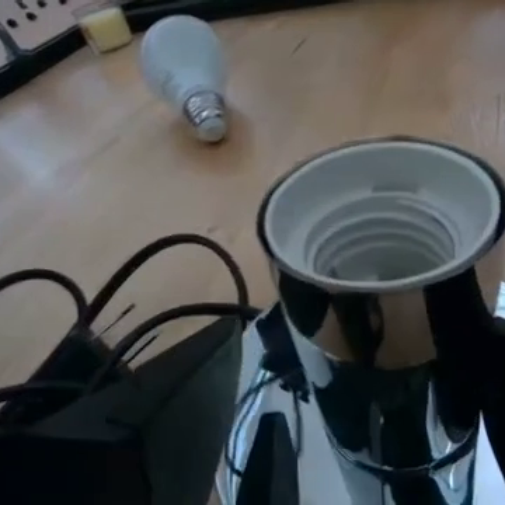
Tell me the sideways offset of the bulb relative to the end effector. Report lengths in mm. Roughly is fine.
97 millimeters left

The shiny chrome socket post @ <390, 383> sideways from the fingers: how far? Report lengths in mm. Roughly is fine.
4 millimeters right

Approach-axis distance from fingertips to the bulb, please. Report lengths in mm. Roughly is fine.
approx. 215 millimeters

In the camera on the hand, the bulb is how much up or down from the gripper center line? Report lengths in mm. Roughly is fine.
77 millimeters up

